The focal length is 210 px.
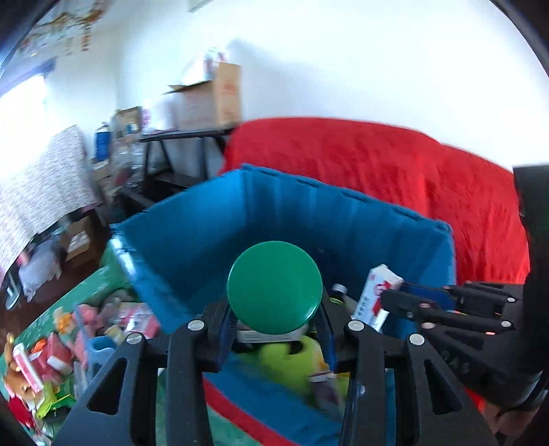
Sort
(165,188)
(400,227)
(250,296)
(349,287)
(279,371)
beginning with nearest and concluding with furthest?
(250,296)
(279,371)
(400,227)
(349,287)
(165,188)

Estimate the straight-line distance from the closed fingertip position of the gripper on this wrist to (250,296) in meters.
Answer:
0.046

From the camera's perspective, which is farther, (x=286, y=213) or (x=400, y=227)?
(x=286, y=213)

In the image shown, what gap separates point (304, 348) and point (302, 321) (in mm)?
225

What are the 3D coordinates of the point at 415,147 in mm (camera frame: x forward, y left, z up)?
(431, -377, 221)

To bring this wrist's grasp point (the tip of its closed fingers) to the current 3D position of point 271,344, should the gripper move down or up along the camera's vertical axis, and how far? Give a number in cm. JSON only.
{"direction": "down", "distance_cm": 12.4}

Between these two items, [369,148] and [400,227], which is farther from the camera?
[369,148]

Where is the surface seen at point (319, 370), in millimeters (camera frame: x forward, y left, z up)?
(230, -62, -186)

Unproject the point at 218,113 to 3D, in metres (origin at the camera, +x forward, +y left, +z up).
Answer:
(0.829, 0.248, 0.534)

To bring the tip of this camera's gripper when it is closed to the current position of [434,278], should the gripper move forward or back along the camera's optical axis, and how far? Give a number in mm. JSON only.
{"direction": "forward", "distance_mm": 168}

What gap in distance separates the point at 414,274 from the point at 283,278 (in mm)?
400

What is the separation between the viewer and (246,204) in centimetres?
62.9

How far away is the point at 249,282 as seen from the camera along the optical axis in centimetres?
8.8

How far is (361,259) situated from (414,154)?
0.313m

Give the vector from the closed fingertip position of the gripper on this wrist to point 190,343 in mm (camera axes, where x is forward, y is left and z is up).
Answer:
(-65, 30, -7)

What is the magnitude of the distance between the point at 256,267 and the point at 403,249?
0.385m

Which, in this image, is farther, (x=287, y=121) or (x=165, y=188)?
(x=165, y=188)

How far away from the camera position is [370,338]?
0.066 meters

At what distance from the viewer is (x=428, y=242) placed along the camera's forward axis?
32.0 centimetres

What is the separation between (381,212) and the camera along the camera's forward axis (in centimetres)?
37.9

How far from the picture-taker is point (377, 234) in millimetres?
397

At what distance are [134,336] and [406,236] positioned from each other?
0.430 m

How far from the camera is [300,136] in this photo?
602 mm

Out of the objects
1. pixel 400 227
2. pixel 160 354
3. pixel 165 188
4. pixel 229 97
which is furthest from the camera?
pixel 165 188

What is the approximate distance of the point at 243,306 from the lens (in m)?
0.084

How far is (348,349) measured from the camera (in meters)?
0.067

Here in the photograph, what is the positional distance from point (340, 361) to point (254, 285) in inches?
1.84
